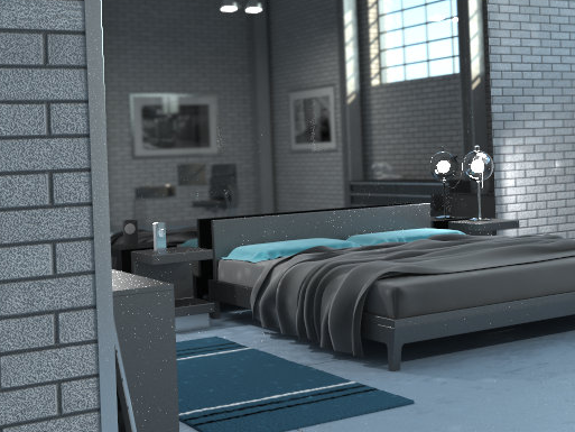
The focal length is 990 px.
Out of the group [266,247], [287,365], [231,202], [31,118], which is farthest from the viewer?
[231,202]

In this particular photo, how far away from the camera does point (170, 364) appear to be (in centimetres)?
339

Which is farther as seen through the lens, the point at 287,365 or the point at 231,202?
the point at 231,202

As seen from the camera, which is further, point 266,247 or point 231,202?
point 231,202

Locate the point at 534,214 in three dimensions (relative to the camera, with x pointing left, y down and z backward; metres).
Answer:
(-2.17, -0.01, -8.61)

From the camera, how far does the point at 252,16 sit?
23.3ft

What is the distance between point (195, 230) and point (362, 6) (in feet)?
7.09

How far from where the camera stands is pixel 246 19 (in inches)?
279

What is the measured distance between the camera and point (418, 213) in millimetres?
7663

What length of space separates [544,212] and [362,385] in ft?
14.8

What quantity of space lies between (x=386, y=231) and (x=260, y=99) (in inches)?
54.9

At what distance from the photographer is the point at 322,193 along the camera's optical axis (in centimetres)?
742

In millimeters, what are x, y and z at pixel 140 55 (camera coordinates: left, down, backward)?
(981, -1078, -6723)

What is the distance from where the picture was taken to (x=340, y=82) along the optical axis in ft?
24.5

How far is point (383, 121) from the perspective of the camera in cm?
766

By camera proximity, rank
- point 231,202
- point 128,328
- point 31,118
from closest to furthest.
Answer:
point 31,118 < point 128,328 < point 231,202

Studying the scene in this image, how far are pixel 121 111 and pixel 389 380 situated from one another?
2.88 meters

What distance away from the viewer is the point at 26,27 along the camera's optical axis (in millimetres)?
2058

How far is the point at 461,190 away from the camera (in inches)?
316

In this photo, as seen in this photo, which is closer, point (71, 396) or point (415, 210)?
point (71, 396)

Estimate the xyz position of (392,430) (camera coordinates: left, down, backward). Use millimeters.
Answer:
(-416, 837, -3946)

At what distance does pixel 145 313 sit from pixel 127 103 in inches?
141

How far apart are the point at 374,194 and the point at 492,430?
3.91 meters
